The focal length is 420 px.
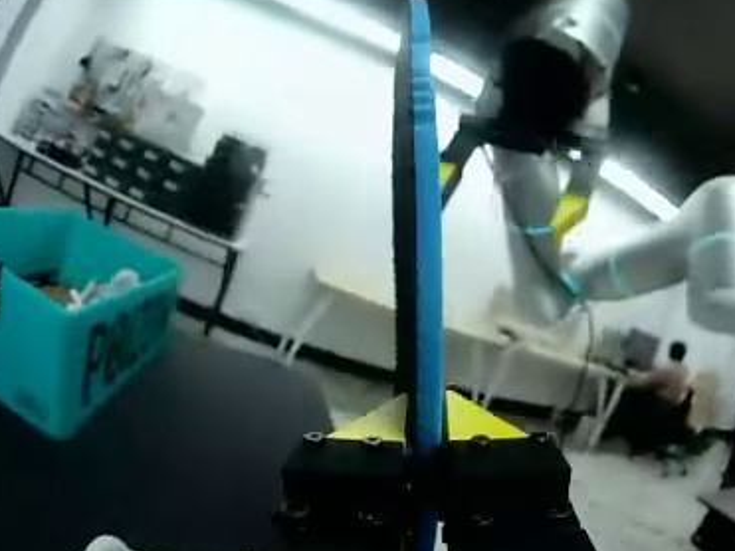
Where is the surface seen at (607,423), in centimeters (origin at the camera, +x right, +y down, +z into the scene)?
(233.0, 155.5, 352.6)

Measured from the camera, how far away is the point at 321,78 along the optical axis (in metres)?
2.935

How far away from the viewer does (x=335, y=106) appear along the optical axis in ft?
9.796

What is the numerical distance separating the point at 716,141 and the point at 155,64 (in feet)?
16.345

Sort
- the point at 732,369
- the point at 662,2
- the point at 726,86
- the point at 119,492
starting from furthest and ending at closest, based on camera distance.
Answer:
the point at 732,369, the point at 726,86, the point at 662,2, the point at 119,492

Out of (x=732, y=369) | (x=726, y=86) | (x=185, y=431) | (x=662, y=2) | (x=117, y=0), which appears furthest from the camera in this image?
(x=732, y=369)

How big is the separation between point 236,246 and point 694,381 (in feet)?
13.073

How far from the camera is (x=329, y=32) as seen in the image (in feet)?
9.487

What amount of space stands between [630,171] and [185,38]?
4006 millimetres

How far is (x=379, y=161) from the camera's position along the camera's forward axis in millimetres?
3108

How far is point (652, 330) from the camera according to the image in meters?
3.908

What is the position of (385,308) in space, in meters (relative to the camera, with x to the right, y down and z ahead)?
(0.113, 0.213, 2.717)

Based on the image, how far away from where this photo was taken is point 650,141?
3.215m

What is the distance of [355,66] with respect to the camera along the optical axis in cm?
296.8

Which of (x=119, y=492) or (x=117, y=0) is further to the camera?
(x=117, y=0)

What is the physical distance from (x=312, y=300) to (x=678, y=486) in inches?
139.54

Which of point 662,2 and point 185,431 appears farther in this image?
point 662,2

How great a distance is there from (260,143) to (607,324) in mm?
3657

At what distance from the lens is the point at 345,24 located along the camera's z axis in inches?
104.68

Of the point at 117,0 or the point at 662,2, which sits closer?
the point at 662,2

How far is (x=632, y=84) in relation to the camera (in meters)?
2.803

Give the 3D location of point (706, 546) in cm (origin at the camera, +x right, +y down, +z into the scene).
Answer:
(124.6, 113.7, 97.3)

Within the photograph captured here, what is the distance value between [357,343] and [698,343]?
3976 millimetres
